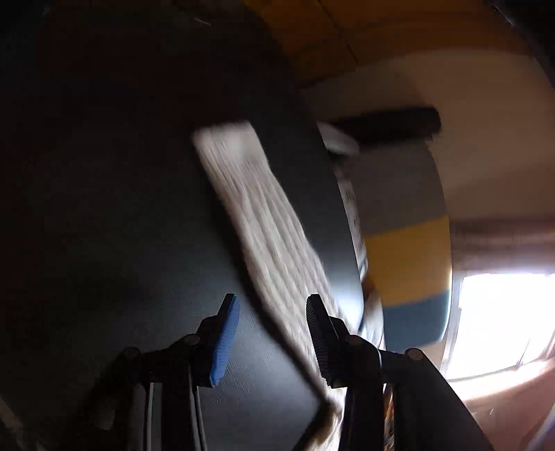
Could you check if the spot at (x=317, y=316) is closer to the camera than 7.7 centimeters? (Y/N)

N

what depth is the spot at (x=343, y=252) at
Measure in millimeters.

403 millimeters

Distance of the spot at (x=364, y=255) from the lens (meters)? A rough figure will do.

0.83 meters

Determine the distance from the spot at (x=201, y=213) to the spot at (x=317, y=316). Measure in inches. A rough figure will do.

5 inches

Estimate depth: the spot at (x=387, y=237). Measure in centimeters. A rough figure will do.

88 centimeters

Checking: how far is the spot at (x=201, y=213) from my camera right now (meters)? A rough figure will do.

0.17 meters

